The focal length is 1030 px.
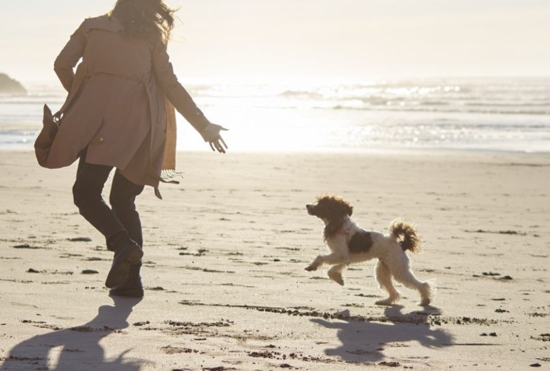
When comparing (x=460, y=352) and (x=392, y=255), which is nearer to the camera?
(x=460, y=352)

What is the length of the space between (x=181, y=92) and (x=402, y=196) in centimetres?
742

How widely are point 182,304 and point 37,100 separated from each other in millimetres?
67069

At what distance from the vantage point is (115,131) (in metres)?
6.00

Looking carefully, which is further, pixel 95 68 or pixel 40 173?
pixel 40 173

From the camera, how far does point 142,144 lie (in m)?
6.13

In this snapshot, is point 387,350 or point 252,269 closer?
point 387,350

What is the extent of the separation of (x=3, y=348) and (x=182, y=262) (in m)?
2.93

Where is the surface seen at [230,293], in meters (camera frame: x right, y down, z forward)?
(-0.28, 0.66, 6.35)

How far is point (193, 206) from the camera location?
37.6ft

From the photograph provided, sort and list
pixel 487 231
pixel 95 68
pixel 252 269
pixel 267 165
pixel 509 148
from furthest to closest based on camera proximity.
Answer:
pixel 509 148 > pixel 267 165 > pixel 487 231 > pixel 252 269 > pixel 95 68

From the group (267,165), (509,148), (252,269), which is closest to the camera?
(252,269)

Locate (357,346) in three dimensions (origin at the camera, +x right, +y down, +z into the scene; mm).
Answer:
(401, 787, 5148)

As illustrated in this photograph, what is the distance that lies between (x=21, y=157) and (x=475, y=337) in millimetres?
14092

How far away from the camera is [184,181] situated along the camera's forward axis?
14.6m

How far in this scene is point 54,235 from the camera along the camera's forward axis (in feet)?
28.7

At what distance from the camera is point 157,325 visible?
5.36m

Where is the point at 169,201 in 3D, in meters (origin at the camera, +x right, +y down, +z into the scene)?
(-1.22, 0.19, 11.89)

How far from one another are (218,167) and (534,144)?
10388mm

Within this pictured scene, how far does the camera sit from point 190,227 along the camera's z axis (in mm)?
9604

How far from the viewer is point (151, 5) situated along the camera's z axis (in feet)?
19.9

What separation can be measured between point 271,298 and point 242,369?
181 cm

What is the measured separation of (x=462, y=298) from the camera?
661 centimetres
